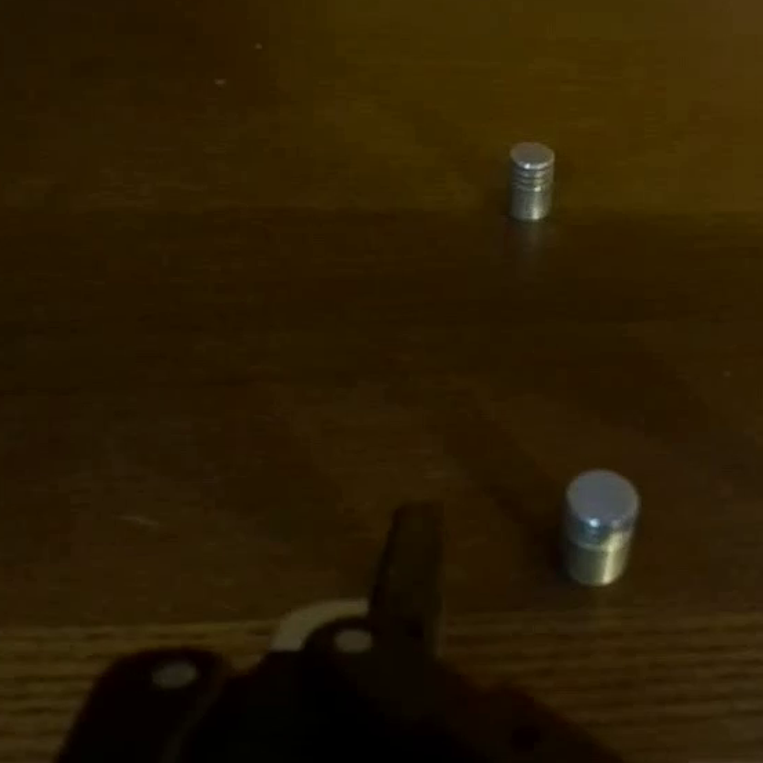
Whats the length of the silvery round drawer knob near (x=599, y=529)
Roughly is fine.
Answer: Roughly 20 millimeters at its longest.
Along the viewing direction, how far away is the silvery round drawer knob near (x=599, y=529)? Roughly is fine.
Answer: The camera is 162 millimeters from the silvery round drawer knob near (x=599, y=529).
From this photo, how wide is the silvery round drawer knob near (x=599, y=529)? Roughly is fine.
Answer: The silvery round drawer knob near (x=599, y=529): about 12 millimeters.
